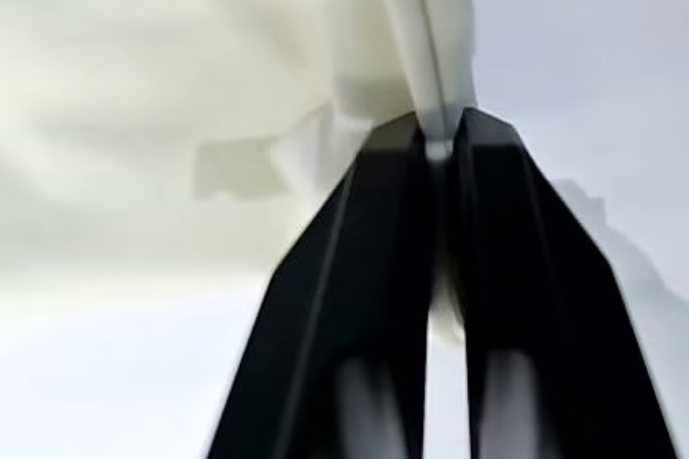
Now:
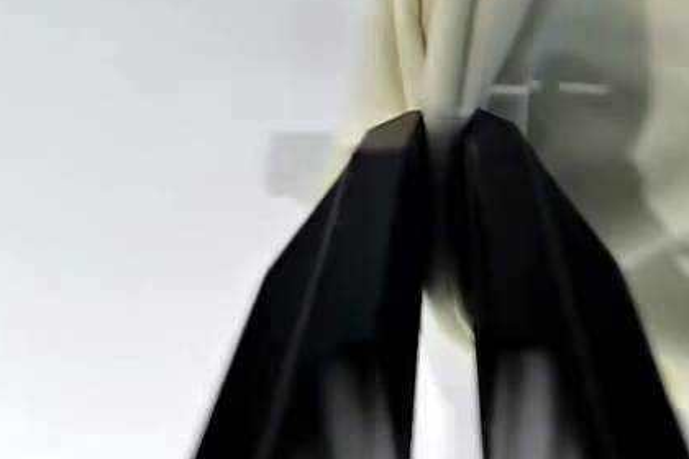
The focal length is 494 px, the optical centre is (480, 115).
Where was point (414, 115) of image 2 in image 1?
on the gripper
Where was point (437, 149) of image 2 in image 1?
moved
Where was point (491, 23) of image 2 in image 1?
moved
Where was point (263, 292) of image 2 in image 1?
on the gripper
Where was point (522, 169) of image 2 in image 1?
on the gripper
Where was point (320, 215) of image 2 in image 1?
on the gripper
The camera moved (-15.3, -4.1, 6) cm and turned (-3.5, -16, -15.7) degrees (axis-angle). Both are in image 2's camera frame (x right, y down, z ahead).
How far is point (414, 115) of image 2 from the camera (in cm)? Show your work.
Match in image 1: it moves with the camera, so can't triangulate
Depth by eye ≈ 8.3 cm
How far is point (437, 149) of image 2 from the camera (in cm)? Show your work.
Match in image 1: it moved, so can't triangulate
Depth by eye ≈ 8.4 cm
